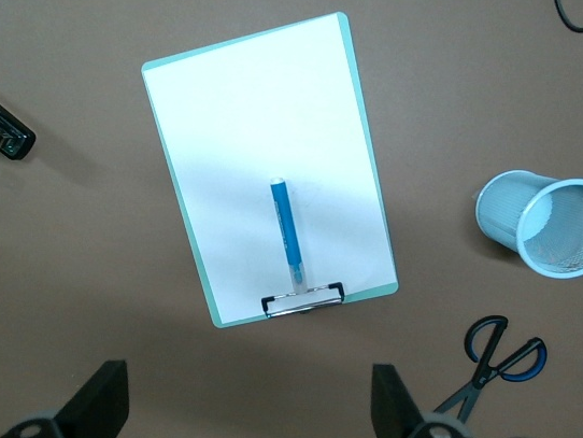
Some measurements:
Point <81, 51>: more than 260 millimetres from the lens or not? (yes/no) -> Yes
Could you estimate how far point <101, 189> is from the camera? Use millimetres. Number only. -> 469
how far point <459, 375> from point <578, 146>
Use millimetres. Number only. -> 289
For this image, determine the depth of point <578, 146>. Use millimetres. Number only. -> 447
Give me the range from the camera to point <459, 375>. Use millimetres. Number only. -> 503
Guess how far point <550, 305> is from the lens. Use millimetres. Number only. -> 483
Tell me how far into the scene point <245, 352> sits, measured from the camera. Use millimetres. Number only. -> 505
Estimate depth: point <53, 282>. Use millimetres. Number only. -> 493
